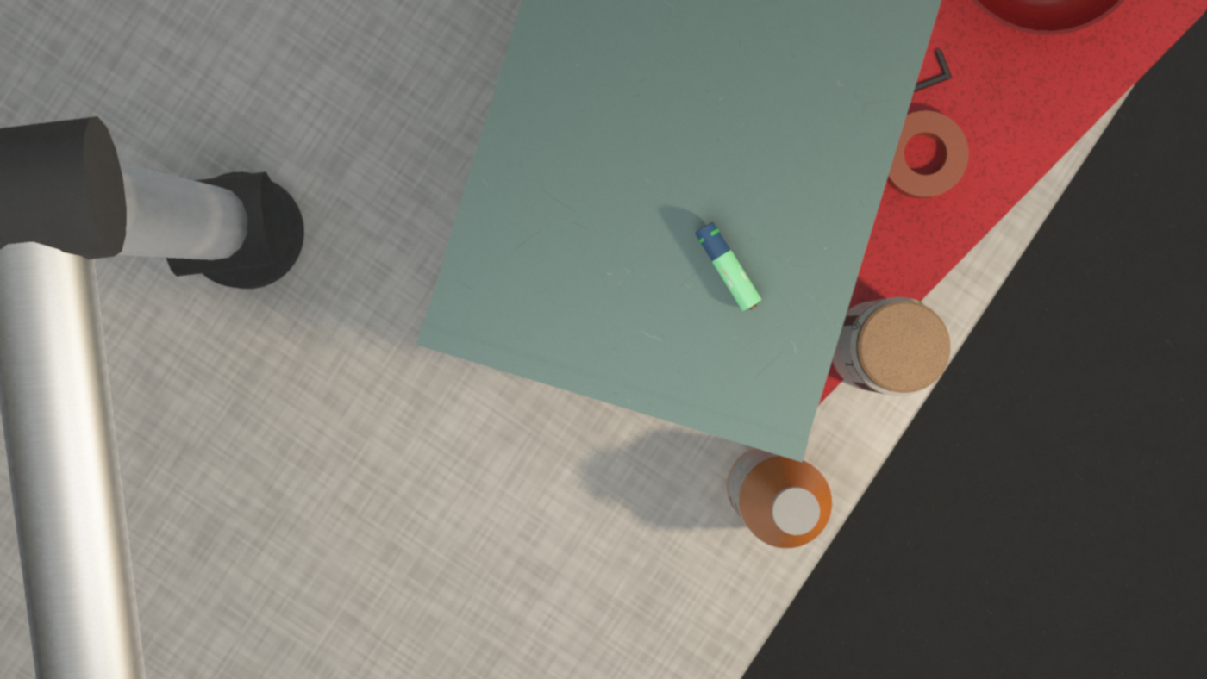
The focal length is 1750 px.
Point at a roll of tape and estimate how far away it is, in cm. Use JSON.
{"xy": [950, 152], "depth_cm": 129.0}
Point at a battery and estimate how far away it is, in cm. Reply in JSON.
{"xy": [728, 266], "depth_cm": 82.5}
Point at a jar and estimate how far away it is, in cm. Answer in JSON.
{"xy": [892, 346], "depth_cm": 117.5}
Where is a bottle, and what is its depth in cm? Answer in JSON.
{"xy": [779, 498], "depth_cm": 111.4}
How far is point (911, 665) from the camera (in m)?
2.19
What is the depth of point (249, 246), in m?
1.19
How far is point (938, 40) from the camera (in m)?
1.31
